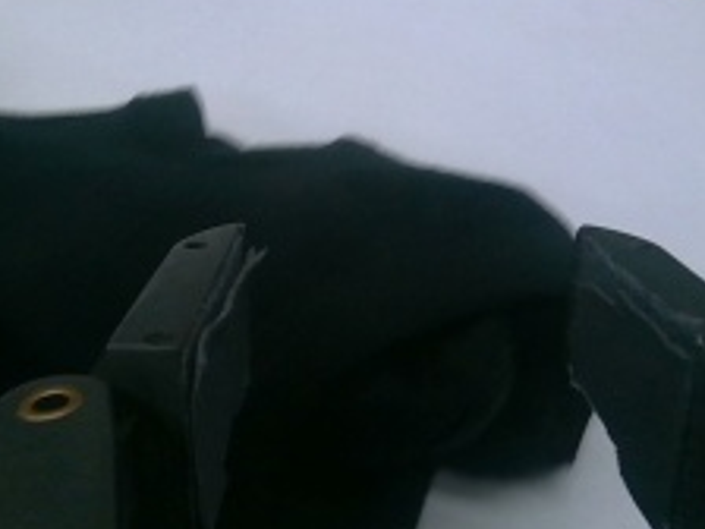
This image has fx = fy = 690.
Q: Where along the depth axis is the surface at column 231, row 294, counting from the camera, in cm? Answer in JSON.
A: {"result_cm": 8.9}
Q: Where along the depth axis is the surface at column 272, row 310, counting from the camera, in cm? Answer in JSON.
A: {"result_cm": 16.2}
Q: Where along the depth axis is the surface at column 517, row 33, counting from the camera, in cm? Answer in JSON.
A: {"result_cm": 26.4}
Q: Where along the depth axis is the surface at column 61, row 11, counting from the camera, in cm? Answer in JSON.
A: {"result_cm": 26.8}
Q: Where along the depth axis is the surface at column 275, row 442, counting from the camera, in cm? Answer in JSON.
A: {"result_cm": 15.0}
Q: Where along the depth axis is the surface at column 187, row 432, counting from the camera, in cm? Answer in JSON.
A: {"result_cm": 7.3}
